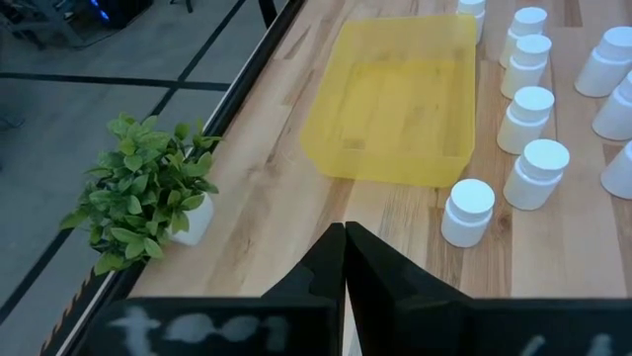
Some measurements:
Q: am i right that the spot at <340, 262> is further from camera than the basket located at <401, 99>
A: No.
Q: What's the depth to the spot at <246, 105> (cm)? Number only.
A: 52.8
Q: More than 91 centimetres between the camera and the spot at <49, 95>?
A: Yes.
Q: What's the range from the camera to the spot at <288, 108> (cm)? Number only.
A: 50.2
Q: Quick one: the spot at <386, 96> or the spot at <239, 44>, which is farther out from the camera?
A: spot at <239, 44>
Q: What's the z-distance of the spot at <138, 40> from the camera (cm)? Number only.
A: 245.3
